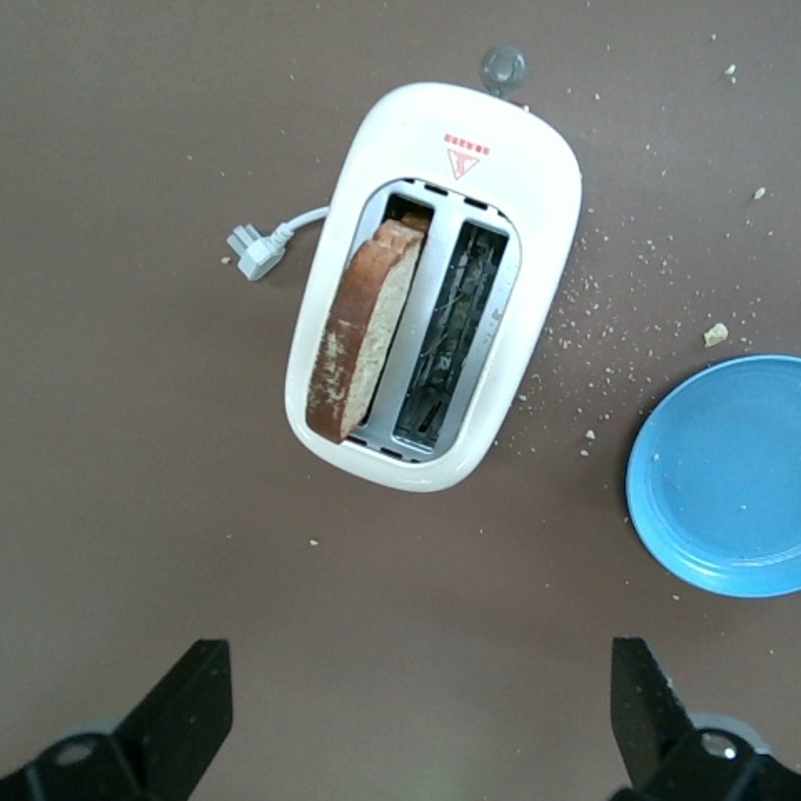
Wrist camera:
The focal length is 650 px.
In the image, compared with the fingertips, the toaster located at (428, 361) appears higher.
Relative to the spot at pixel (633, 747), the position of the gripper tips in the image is higher.
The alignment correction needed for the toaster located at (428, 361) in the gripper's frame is 1.1 cm to the left and 7.0 cm up.
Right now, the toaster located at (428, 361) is 22.2 cm from the gripper tips.
